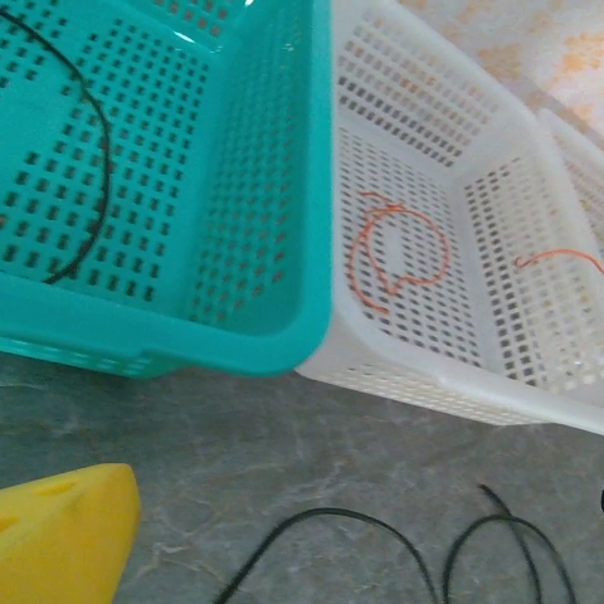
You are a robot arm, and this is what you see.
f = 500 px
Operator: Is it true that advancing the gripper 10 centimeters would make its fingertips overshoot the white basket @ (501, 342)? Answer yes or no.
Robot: no
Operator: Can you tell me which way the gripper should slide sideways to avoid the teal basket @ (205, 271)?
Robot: right
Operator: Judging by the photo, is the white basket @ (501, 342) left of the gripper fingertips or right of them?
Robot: right
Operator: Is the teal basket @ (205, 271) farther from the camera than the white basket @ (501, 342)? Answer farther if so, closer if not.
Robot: closer
